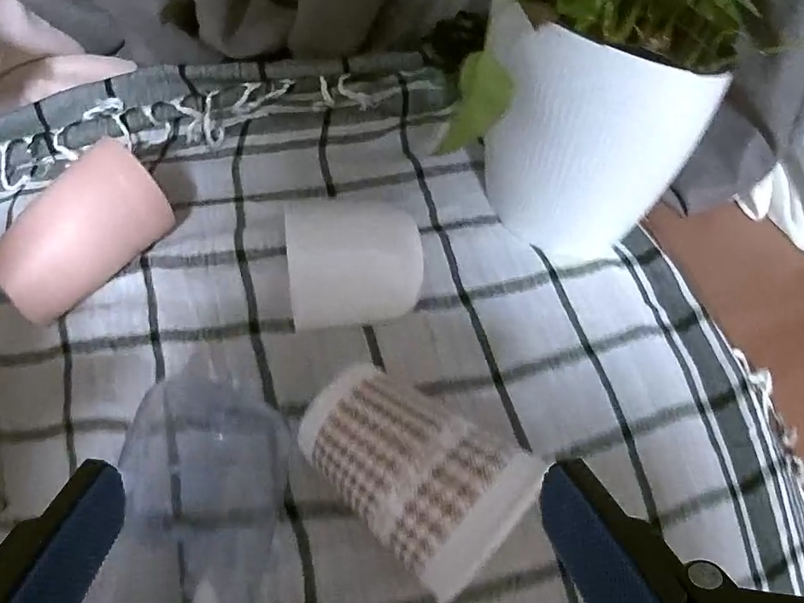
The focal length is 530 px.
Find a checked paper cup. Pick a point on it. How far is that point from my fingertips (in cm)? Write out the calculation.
Where the fingertips would meet: at (334, 459), depth ≈ 12.9 cm
Checked paper cup: at (418, 480), depth ≈ 18.3 cm
Ahead = object depth − fingertip depth = 18.3 − 12.9 = 5.4 cm
Right of the fingertips ≈ 3.1 cm
Down from the fingertips ≈ 2.4 cm
Straight-line distance = √(ahead² + right² + down²) = √(5.4² + 3.1² + 2.4²) = 6.7 cm
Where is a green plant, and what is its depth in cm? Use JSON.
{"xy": [589, 147], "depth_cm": 23.4}
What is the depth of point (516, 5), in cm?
20.6
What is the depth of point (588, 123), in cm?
22.1
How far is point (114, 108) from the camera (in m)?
0.363
